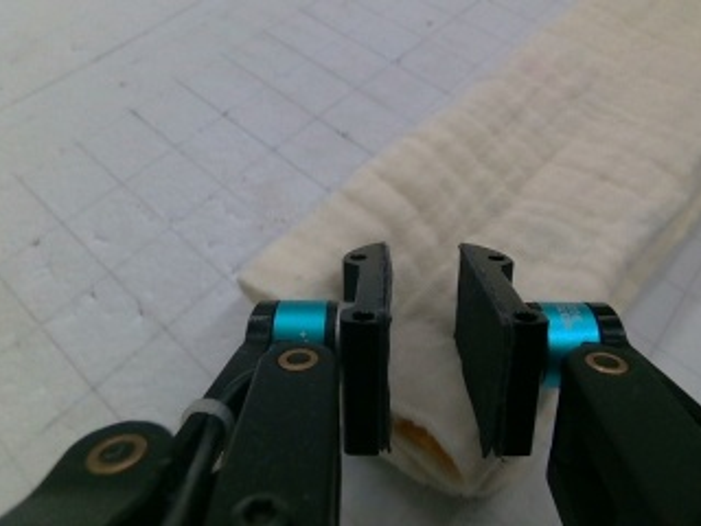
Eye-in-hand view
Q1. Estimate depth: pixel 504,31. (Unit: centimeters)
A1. 18.3 centimeters

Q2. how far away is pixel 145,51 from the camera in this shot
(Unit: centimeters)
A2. 17.7 centimeters

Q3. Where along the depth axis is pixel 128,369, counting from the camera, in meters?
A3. 0.116 meters

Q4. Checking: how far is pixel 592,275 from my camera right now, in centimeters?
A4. 10.2 centimeters

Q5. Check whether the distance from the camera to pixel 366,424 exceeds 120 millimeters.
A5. no

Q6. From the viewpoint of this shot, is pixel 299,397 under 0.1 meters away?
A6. yes

